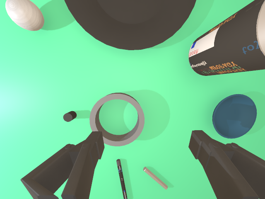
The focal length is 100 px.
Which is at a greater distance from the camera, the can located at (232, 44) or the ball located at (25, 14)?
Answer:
ball
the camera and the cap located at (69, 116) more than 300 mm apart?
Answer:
nope
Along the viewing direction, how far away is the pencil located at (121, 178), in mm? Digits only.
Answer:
214
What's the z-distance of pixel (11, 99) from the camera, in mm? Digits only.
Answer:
188
